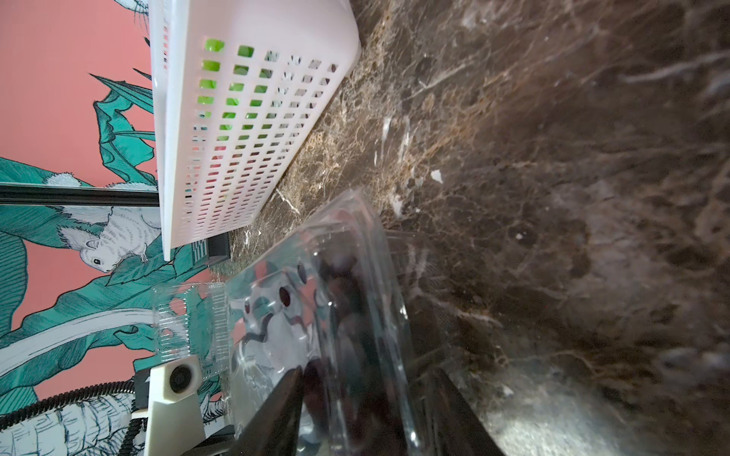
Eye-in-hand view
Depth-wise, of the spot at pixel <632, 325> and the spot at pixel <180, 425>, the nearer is the spot at pixel <632, 325>.
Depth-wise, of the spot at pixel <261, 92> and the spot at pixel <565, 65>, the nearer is the spot at pixel <565, 65>.
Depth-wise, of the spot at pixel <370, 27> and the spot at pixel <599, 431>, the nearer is the spot at pixel <599, 431>.
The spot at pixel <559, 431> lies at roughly 9.5 centimeters from the camera.
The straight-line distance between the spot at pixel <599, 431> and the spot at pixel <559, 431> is 1.3 centimeters.
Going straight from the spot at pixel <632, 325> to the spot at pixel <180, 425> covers 29.3 centimeters.
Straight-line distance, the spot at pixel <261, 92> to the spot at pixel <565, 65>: 14.8 centimeters.
